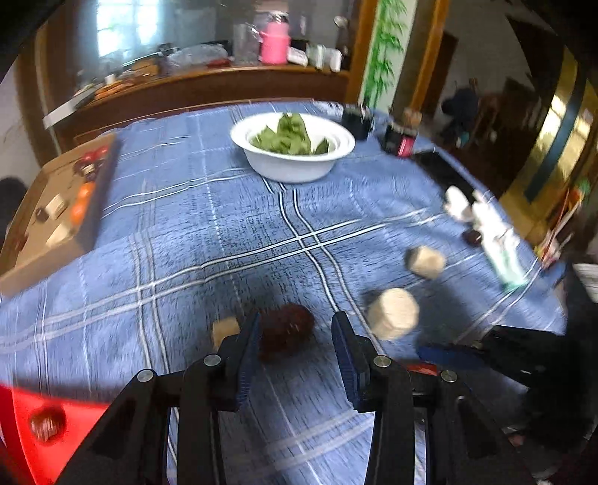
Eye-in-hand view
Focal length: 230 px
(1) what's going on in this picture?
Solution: a black two-fingered gripper is reaching over a table with a blue striped cloth, with small food-like pieces, a white bowl of greens and a cardboard box on it.
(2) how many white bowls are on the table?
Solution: there's one white bowl.
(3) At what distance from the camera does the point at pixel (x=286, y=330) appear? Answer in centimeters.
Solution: about 13.8cm
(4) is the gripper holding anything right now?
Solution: it doesn't look like it's holding anything, the fingers are open with a dark brown wrinkled item between them.
